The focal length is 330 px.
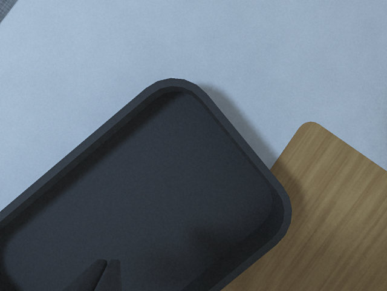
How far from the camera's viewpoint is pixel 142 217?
222mm

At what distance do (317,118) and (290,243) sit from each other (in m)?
0.09

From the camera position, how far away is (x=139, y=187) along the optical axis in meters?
0.22

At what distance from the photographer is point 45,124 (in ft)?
0.73

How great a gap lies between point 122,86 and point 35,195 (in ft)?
0.29

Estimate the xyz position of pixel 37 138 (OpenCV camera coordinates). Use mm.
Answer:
(-106, -5, 222)

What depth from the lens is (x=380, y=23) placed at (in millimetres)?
220

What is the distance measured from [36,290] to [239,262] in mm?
141

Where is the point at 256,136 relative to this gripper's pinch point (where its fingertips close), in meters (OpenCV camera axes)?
(0.080, -0.059, 0.080)

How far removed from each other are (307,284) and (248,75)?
0.493ft

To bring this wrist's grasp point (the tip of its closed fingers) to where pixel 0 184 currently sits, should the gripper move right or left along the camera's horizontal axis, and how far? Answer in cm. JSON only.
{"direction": "left", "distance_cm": 9.4}

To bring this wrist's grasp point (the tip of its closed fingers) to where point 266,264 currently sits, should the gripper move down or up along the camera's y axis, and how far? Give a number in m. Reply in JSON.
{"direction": "down", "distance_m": 0.030}

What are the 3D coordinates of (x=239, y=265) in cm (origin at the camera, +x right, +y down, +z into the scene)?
(2.7, 7.2, 19.6)

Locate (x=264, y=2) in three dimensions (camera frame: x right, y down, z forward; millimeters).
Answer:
(47, -95, 218)

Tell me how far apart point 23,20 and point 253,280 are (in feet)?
0.77

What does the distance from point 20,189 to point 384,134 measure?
252 millimetres

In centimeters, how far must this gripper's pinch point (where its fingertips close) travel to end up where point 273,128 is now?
13.8

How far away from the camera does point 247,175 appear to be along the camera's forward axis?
0.726ft

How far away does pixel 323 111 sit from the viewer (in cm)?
22.3

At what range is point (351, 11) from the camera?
21.9 cm

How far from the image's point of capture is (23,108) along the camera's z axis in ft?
0.72

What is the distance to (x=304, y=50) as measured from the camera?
22.0cm
